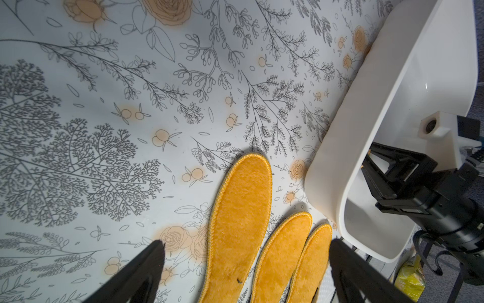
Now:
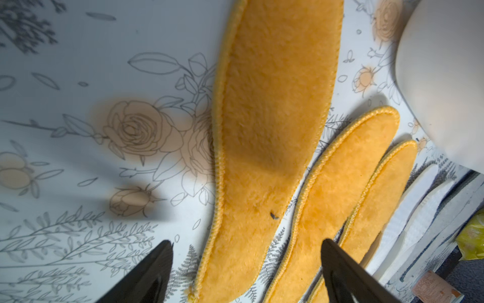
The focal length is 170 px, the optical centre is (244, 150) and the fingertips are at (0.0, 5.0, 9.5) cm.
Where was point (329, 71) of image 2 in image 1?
[267, 201]
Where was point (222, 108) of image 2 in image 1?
[213, 226]
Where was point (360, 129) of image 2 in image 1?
[288, 225]
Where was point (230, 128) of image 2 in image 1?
[217, 235]
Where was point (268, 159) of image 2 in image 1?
[236, 248]
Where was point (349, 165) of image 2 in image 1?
[285, 244]
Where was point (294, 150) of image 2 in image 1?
[250, 241]
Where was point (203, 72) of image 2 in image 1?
[206, 209]
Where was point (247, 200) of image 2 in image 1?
[223, 272]
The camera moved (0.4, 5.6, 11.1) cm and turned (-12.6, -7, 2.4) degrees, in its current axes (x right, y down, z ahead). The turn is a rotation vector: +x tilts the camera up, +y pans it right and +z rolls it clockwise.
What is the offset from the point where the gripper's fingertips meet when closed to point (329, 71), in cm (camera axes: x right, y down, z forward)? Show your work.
Match in image 1: (267, 201)
Lens distortion: small, but non-square pixels can throw off triangulation
Depth ≈ 10.5 cm
Right of the camera ≈ 5.2 cm
Down from the camera ≈ -4.6 cm
From the fingertips = (right, down, depth) - fingertips = (5.2, -4.6, 10.5) - (0.0, 5.0, 9.5) = (5.2, -9.6, 1.0) cm
Between the fingers? no
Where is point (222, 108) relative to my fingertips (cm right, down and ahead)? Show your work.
Match in image 1: (213, 226)
Lens distortion: small, but non-square pixels can throw off triangulation
Depth ≈ 9.0 cm
Right of the camera = (x - centre x) * depth / focal length = (222 - 244) * 9.0 / 170 = -1.2 cm
Down from the camera = (y - centre y) * depth / focal length = (108 - 150) * 9.0 / 170 = -2.2 cm
From the fingertips = (right, down, depth) - fingertips = (-1.2, -2.2, 9.0) - (0.0, 5.0, 9.5) = (-1.2, -7.2, -0.5) cm
Between the fingers? no
